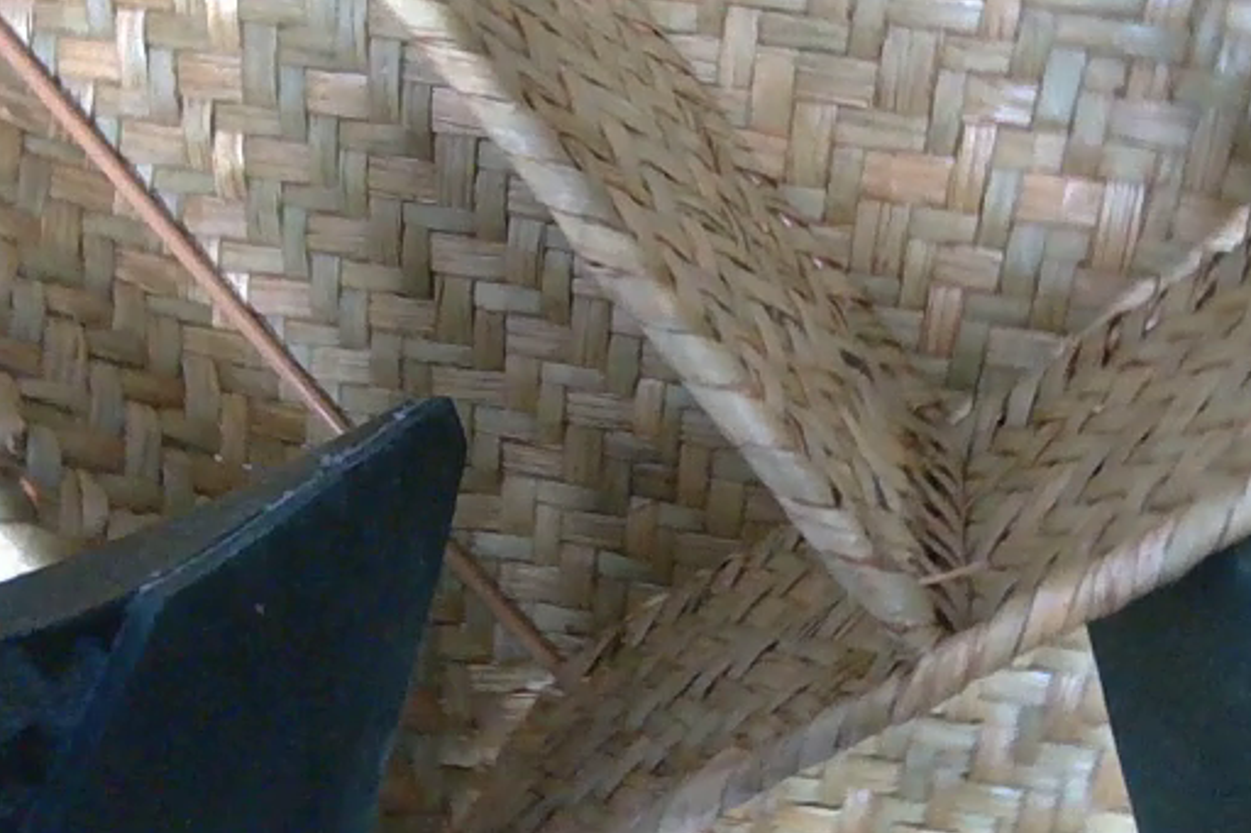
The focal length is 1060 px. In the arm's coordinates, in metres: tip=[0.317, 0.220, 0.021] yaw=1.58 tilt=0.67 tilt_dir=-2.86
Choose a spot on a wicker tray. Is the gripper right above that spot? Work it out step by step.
Wicker tray: at (1042, 1)
Spot straight below the gripper: (773, 393)
Gap right in the image ≈ 0.037 m
Gap up in the image ≈ 0.058 m
Image right, in the arm's axes = (cos(yaw), sin(yaw)) = (cos(1.58), sin(1.58)) = (-0.009, 1.000)
Image up, in the arm's axes = (-sin(yaw), cos(yaw)) = (-1.000, -0.009)
Move = gap right · image right + gap up · image up = 0.037 · (-0.009, 1.000) + 0.058 · (-1.000, -0.009) = (-0.058, 0.036) m
Goal = tip + move = (0.317, 0.220) + (-0.058, 0.036) = (0.259, 0.256) m
Distance to move = √((-0.058)² + 0.036²) = 0.068 m
Lined up (within 0.02 m)? 0.068 ≥ 0.02, so no
